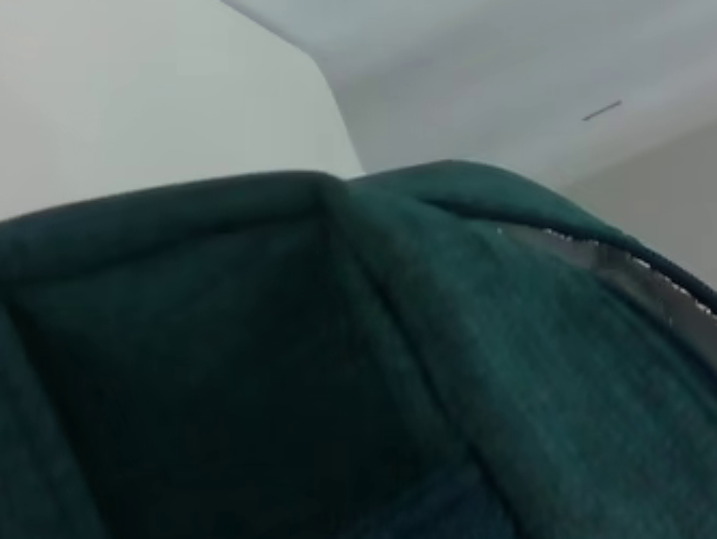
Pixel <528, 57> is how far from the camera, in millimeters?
It's roughly 1017 mm from the lens.
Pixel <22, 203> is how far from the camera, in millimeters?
It's roughly 415 mm from the lens.
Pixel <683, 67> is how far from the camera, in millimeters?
It's roughly 1238 mm from the lens.
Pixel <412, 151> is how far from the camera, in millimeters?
It's roughly 1157 mm from the lens.
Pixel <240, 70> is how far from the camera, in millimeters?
It's roughly 700 mm from the lens.
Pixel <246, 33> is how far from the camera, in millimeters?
It's roughly 734 mm from the lens.
